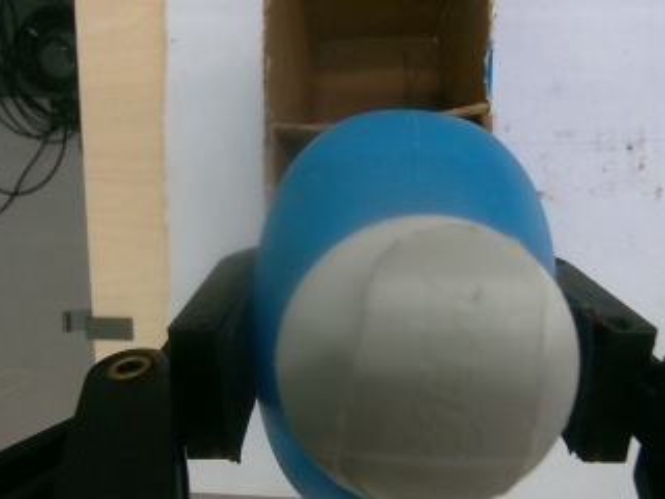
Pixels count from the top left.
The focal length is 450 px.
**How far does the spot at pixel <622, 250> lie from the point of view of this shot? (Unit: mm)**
344 mm

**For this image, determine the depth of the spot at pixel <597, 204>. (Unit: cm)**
34.2 cm

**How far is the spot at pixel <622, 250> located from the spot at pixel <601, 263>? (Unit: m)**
0.019 m

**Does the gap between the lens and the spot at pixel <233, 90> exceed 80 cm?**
no

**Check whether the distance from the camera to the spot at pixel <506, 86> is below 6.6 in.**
no

